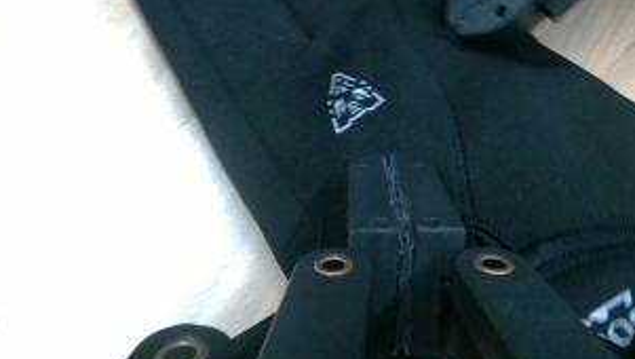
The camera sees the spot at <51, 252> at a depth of 11.4 centimetres.
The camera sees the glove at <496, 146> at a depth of 10.4 centimetres.
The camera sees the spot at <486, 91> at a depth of 11.2 centimetres.
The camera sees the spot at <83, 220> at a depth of 11.7 centimetres.
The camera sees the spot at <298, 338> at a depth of 5.9 centimetres.
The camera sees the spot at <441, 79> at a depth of 11.4 centimetres.
